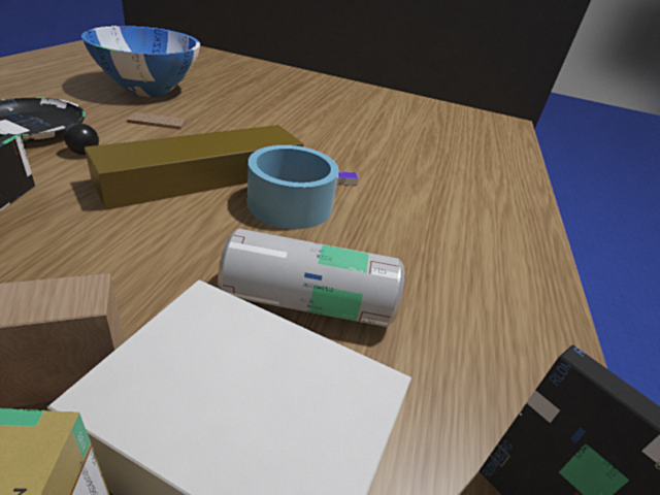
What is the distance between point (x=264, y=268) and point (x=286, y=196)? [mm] 117
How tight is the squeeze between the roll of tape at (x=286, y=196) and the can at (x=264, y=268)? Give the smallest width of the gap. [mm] 70
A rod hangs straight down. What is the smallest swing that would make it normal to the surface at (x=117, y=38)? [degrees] 70
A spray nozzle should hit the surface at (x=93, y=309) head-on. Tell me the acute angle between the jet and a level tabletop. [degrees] 88
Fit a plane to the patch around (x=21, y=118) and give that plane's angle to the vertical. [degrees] 89
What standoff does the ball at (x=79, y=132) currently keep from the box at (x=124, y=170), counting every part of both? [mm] 52
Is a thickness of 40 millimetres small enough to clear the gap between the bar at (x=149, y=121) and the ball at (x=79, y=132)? yes
